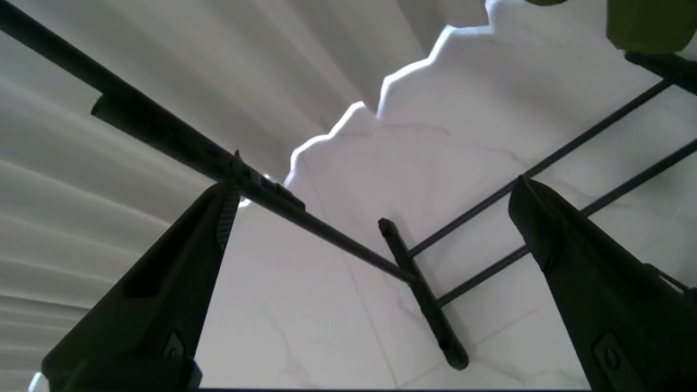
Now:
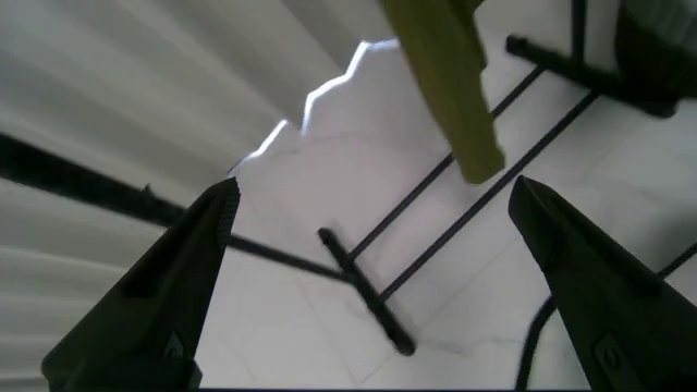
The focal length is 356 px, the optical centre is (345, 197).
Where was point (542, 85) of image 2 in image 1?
[668, 102]
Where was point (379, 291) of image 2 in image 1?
[437, 295]
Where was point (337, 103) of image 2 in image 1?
[416, 91]
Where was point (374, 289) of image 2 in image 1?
[431, 292]
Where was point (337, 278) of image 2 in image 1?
[393, 273]
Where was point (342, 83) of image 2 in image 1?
[422, 68]
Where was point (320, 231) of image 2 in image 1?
[381, 221]
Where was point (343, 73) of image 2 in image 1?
[425, 57]
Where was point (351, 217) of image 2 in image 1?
[415, 212]
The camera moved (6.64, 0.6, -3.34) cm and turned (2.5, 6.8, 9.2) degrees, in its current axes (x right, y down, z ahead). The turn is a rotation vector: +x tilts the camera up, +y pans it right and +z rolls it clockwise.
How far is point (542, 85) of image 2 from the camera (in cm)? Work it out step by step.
Match in image 1: (668, 102)
Lens distortion: small
Corrected for the turn = (668, 102) rotated by (-2.5, -6.8, -9.2) degrees = (579, 84)
Disparity in x = 579 - 542 = 37 px
Pixels from centre = 579 - 345 = 234 px
Depth = (focal length * move right - pixels from centre * move ahead) / disparity = (356 * 6.64 - 234 * (-3.34)) / 37 = (2363.84 - (-781.56)) / 37 = 3145.4 / 37 = 85.0 cm
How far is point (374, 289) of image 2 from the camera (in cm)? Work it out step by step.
Match in image 1: (431, 292)
Lens distortion: small
Corrected for the turn = (431, 292) rotated by (-2.5, -6.8, -9.2) degrees = (403, 295)
Disparity in x = 403 - 374 = 29 px
Pixels from centre = 403 - 345 = 58 px
Depth = (focal length * move right - pixels from centre * move ahead) / disparity = (356 * 6.64 - 58 * (-3.34)) / 29 = (2363.84 - (-193.72)) / 29 = 2557.56 / 29 = 88.2 cm
